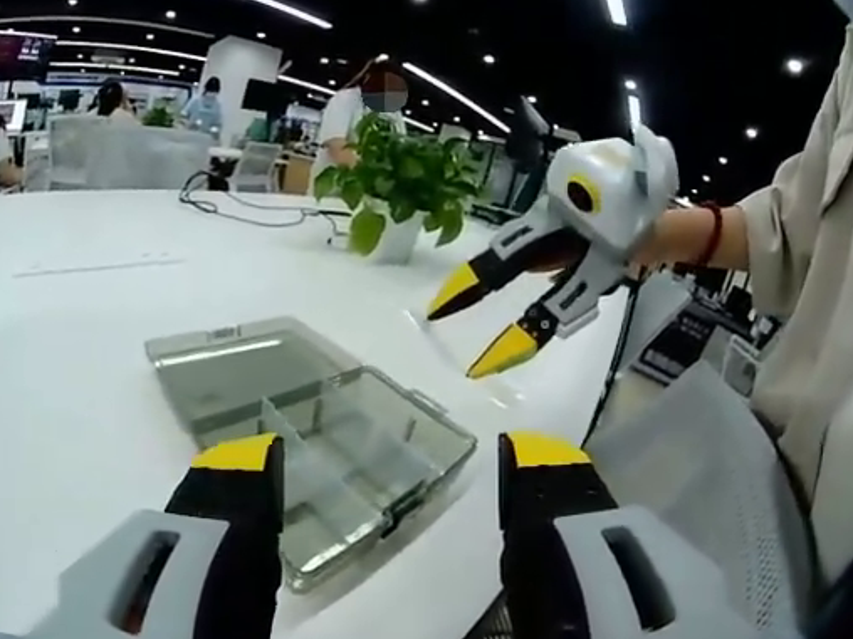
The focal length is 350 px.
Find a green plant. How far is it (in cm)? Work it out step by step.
Position in the image: (418, 173)
Edges: (326, 169), (463, 214)
Apparent span = √((463 - 326)² + (214 - 169)²) = 144 px
Actual span ≈ 29.7 cm
Depth = focal length × actual span / apparent span = 350 × 29.7 / 144 = 72.2 cm
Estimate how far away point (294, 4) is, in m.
3.365
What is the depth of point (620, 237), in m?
0.186
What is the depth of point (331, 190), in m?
0.694
